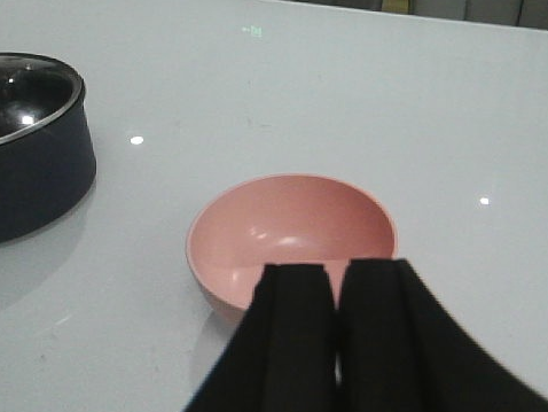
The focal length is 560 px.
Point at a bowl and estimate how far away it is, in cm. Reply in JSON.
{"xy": [282, 219], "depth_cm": 41.1}
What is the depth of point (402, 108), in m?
0.62
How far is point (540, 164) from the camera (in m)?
0.54
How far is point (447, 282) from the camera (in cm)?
40.5
